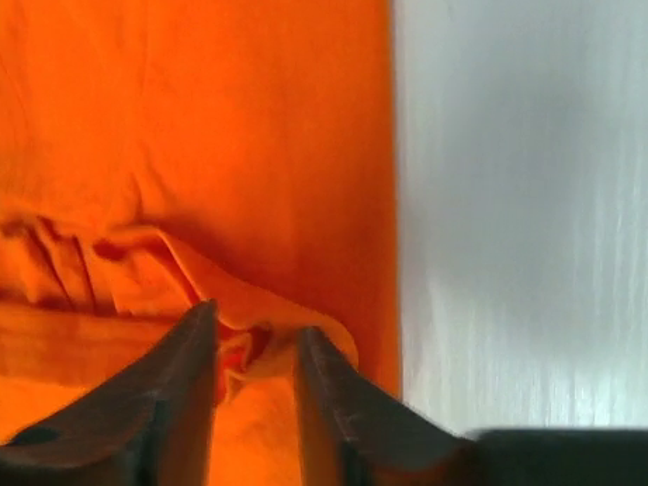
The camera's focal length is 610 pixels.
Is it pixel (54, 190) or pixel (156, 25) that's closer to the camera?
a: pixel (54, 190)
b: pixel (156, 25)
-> b
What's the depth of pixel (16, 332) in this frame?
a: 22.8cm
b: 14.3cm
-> a
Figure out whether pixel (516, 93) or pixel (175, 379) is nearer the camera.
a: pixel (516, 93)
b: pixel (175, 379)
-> b
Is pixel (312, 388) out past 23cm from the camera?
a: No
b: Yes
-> a
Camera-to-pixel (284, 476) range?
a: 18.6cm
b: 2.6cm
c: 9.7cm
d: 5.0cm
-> a
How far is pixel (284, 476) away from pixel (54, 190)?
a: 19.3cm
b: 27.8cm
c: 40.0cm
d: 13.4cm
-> d
